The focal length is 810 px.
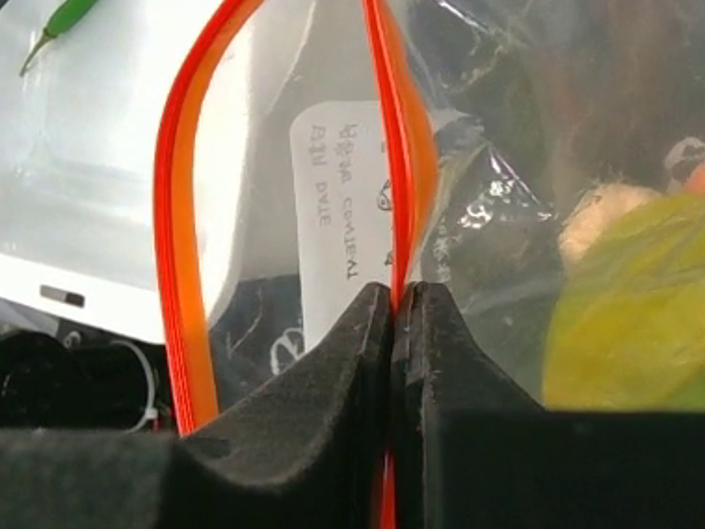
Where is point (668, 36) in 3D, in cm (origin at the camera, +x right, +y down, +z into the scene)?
(14.3, -10.2, 34.4)

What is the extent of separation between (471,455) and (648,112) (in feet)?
1.096

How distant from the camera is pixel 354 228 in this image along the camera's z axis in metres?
0.213

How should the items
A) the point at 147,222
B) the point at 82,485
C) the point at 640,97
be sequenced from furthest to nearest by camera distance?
the point at 147,222
the point at 640,97
the point at 82,485

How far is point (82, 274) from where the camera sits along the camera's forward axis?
0.397 m

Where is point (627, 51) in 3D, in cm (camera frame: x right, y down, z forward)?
(12.3, -9.5, 34.4)

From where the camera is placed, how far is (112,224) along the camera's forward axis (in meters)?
0.592

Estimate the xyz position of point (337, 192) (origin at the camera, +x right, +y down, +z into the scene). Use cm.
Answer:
(-0.3, -1.9, 21.2)

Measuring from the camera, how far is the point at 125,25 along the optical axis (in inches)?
23.78

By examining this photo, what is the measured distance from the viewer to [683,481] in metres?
0.033

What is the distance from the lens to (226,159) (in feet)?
1.100

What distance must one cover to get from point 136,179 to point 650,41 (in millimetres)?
383

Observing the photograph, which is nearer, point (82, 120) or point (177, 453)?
point (177, 453)

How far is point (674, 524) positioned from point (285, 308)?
0.486m

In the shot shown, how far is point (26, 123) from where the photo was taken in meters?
0.670

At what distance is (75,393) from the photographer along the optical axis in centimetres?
51.6

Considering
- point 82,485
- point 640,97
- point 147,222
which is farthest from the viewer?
point 147,222

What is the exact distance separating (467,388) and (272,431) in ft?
0.078

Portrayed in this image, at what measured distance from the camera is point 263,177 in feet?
1.134

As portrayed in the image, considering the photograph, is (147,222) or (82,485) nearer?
(82,485)

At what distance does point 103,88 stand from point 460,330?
55.9 centimetres

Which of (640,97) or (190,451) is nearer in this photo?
(190,451)

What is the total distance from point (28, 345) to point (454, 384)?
0.448 m
